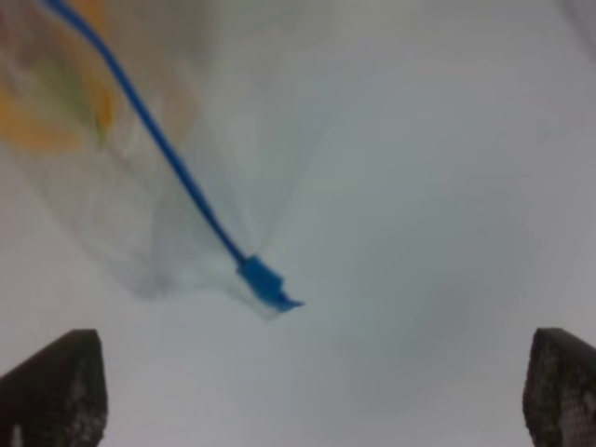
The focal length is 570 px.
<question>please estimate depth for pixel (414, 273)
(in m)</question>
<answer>About 0.392 metres</answer>
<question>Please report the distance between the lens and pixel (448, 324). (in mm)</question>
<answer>About 397 millimetres</answer>
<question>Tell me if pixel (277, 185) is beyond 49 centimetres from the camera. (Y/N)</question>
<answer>N</answer>
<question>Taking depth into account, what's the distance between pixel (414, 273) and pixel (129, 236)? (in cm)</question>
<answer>About 19.1 centimetres</answer>
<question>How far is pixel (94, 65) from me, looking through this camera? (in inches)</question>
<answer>About 13.6 inches</answer>
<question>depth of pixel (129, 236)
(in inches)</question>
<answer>About 13.9 inches</answer>
